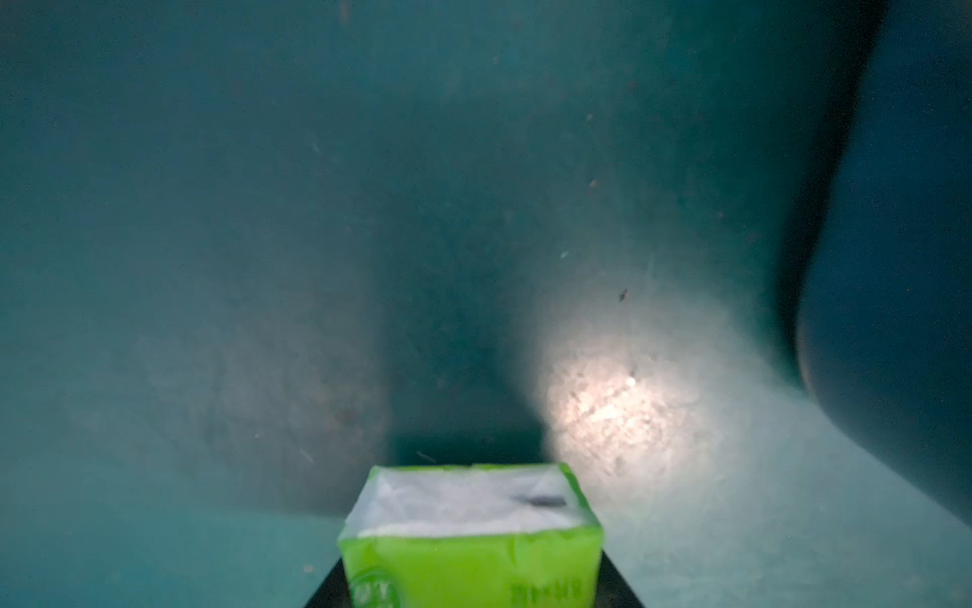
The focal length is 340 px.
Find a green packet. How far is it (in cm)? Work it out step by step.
Location: (484, 535)
Edges: (339, 536), (603, 536)
Size in the image = 603 - 339 = 264 px
True size ≈ 5.0 cm
Distance from the camera = focal length · true size / size in the image = 340 · 5.0 / 264 = 6.4 cm
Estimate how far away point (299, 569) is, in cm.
10.6
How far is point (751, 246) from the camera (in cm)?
7.4
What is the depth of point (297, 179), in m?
0.07
